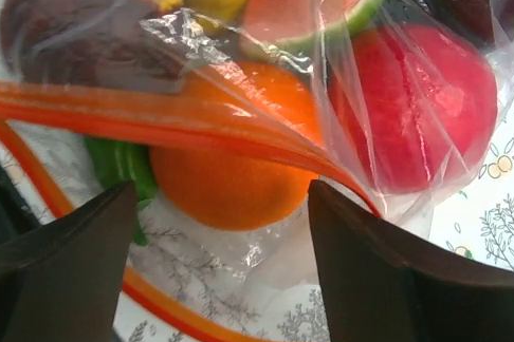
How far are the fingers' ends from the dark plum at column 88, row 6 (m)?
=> approximately 0.076 meters
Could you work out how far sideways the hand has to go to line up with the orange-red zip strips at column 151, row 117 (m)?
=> left by 0.021 meters
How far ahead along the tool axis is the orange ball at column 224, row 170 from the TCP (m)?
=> approximately 0.010 meters
